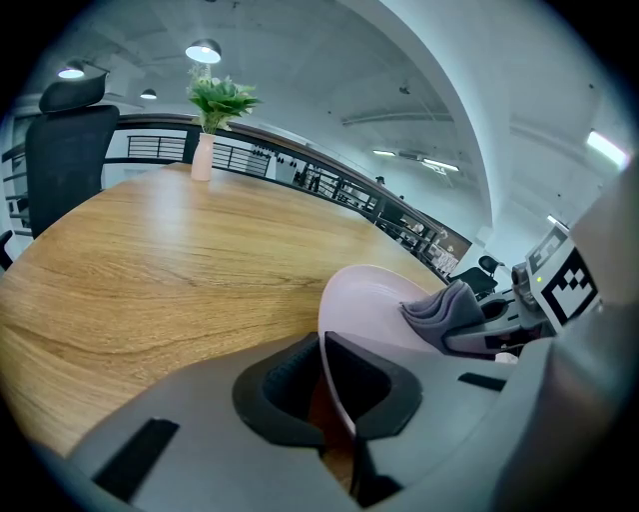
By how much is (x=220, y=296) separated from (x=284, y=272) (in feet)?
0.260

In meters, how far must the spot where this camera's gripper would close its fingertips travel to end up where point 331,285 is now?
0.044

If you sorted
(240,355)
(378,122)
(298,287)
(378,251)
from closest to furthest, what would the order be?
(240,355), (298,287), (378,251), (378,122)

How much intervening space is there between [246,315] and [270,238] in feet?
0.471

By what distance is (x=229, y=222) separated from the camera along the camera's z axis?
0.727 ft

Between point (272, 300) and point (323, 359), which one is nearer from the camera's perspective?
point (323, 359)

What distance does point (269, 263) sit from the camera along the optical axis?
183mm

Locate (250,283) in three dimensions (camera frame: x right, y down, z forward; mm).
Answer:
(-71, 27, 145)

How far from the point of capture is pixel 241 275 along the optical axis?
14.8 cm

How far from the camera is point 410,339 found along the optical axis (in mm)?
154

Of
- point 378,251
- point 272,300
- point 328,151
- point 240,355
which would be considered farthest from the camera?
point 328,151

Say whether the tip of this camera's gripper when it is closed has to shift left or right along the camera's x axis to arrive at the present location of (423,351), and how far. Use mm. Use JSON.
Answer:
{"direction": "right", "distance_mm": 121}

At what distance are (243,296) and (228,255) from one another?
6.4 cm

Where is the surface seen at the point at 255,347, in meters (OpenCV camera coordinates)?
(-0.049, 0.068, 0.099)

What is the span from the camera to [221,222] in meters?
0.212

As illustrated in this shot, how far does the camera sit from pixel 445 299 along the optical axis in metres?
0.148

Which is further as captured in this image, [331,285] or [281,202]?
[281,202]

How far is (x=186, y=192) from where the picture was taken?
9.61 inches

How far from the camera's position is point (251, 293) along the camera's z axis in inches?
5.34

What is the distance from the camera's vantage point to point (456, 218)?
3.642m

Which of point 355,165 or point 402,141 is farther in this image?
point 355,165

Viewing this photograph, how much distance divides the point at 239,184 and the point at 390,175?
254.00 inches

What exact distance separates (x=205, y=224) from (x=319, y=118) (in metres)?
6.209

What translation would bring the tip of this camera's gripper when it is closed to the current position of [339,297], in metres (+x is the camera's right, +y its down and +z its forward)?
(0.013, -0.012, 0.042)

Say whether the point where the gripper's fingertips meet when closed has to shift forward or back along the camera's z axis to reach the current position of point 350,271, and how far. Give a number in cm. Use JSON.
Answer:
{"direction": "forward", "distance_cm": 5.8}

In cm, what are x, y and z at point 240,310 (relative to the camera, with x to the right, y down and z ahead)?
(-6.8, 4.6, 11.6)

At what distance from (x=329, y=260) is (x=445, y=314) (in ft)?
0.609
